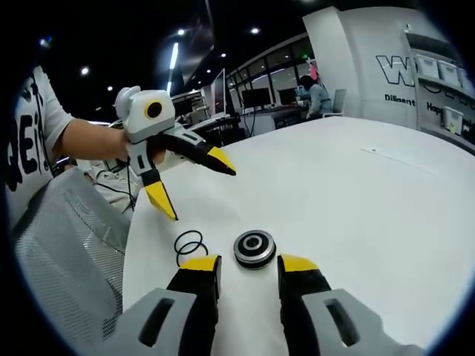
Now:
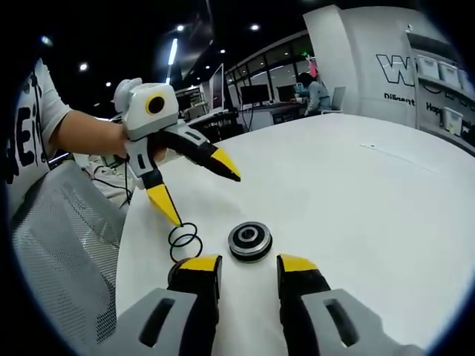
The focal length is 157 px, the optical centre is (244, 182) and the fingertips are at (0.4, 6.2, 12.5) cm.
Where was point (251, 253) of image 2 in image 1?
[255, 261]
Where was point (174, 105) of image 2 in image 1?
[171, 110]
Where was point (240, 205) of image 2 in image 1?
[241, 211]
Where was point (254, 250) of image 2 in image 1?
[258, 258]
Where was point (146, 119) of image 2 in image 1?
[145, 123]
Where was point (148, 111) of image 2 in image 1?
[147, 116]
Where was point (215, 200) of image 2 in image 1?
[218, 207]
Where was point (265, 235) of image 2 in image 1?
[269, 243]
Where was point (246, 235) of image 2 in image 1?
[250, 243]
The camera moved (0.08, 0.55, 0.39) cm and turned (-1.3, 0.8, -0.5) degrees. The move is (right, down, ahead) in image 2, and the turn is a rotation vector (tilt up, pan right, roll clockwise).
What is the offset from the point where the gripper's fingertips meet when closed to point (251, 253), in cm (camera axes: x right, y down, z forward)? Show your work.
Same point in image 1: (255, 261)
Lens distortion: small
Without the rotation = (255, 261) rotated by (1.3, -0.8, 0.5) degrees = (252, 257)
Parallax in y = 257 - 253 = 4 px, too small to triangulate
Depth by eye ≈ 13.0 cm
Right of the camera ≈ 0.6 cm
Down from the camera ≈ 6.4 cm
Offset = (right, down, depth) - fingertips = (0.6, 6.4, 13.0) - (0.4, 6.2, 12.5) = (0.2, 0.2, 0.5) cm
Between the fingers? yes
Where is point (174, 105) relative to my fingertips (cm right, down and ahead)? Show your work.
Same point in image 1: (171, 110)
Lens distortion: too large to triangulate
Depth by eye ≈ 17.4 cm
Right of the camera ≈ -9.3 cm
Down from the camera ≈ -10.1 cm
Offset = (right, down, depth) - fingertips = (-9.3, -10.1, 17.4) - (0.4, 6.2, 12.5) = (-9.7, -16.3, 4.9) cm
Between the fingers? no
